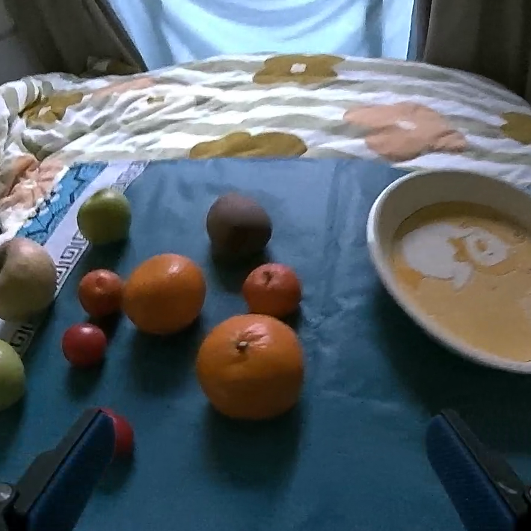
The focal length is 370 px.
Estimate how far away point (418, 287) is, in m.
0.248
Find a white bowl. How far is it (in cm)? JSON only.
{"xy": [418, 189], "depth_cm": 28.3}
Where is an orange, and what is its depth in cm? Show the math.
Pixel: (252, 358)
Opposite edges: (196, 367), (302, 367)
Apparent size = 302 - 196 = 106 px
Actual size: about 5.7 cm
Depth = focal length * actual size / apparent size = 370 * 5.7 / 106 = 19.9 cm
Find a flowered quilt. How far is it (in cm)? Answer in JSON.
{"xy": [405, 113], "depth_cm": 76.1}
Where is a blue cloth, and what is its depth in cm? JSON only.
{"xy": [298, 5], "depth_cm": 109.5}
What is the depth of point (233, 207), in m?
0.274
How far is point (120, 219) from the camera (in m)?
0.296
